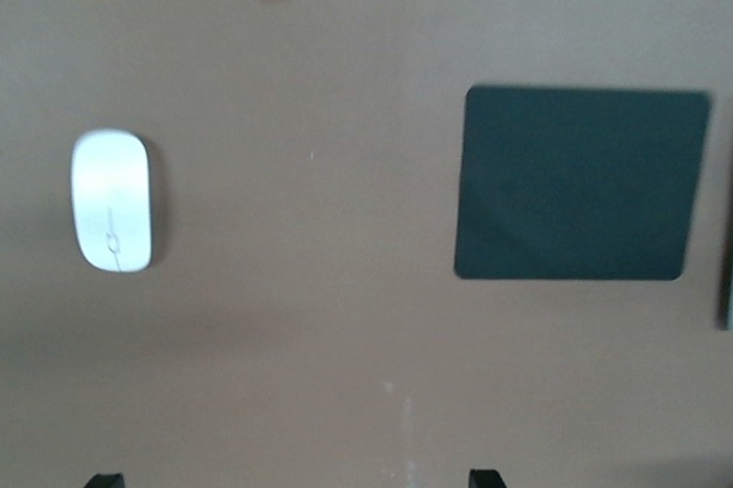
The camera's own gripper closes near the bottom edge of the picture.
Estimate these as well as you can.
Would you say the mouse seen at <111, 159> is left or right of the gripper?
Left.
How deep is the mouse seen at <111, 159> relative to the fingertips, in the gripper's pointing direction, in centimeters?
30.0 centimeters.
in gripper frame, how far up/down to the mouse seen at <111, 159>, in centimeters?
11.7 centimeters up.
